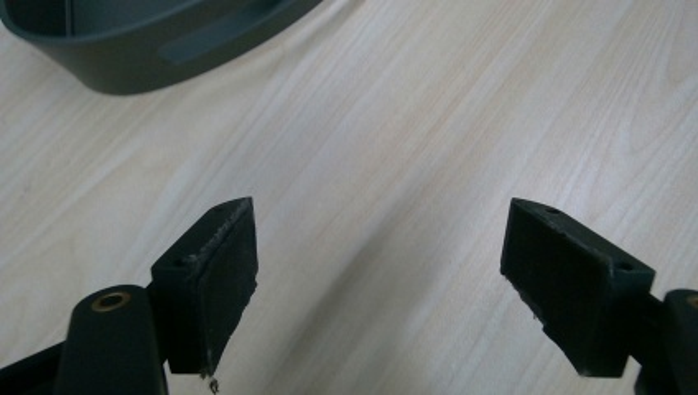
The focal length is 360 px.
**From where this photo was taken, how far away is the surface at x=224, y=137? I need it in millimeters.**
168

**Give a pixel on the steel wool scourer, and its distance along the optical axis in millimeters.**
no steel wool scourer in view

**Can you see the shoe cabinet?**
no

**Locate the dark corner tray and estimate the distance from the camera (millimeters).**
x=147, y=50, 147 millimeters

